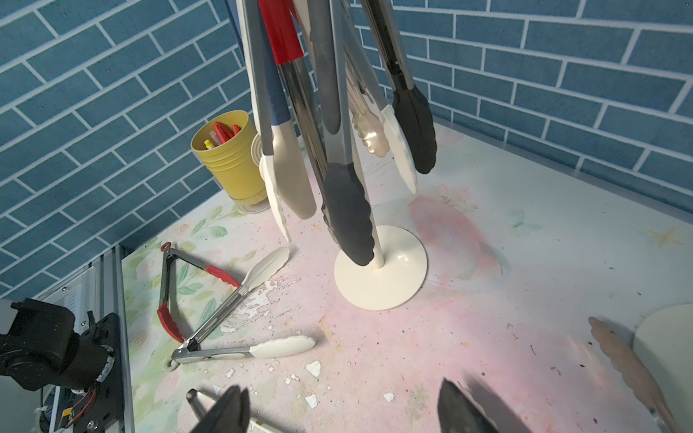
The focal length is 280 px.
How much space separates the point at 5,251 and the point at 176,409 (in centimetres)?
51.6

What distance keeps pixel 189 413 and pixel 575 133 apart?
68.0 cm

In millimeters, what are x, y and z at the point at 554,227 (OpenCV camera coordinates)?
(287, 15, 401)

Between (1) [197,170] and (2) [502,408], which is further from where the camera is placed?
(1) [197,170]

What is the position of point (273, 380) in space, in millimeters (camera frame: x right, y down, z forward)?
(-98, 206, 355)

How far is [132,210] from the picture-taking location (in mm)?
631

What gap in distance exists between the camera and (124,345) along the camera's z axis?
17.85 inches

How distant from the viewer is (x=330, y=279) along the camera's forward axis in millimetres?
433

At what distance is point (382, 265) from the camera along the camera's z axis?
423 mm

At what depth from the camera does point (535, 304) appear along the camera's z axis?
342 millimetres

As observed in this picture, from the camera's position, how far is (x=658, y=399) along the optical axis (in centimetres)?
26.0

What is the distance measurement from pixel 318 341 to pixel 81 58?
1.983ft

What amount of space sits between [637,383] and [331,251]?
0.376m

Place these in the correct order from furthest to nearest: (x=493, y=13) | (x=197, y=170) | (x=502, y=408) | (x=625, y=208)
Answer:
(x=197, y=170)
(x=493, y=13)
(x=625, y=208)
(x=502, y=408)

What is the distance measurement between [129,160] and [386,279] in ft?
1.948

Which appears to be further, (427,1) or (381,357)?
(427,1)

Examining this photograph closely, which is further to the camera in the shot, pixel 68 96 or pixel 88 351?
pixel 68 96

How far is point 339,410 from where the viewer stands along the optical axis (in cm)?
31.6

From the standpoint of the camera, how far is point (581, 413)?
0.879 ft

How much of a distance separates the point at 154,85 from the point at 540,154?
2.435ft

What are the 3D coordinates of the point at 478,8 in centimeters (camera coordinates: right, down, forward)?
(20.4, -29.9, 46.4)

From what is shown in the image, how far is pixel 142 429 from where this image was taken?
356 millimetres

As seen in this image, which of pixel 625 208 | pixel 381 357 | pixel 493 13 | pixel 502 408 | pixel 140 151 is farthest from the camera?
pixel 140 151
